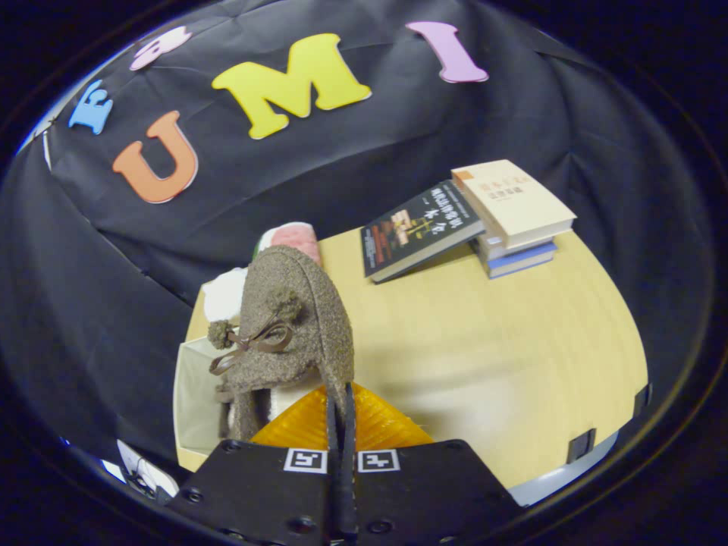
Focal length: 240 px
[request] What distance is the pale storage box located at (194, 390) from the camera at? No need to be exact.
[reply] about 328 millimetres
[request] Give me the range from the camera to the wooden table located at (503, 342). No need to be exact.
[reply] about 356 millimetres
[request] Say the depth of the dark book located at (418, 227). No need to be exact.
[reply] about 491 millimetres
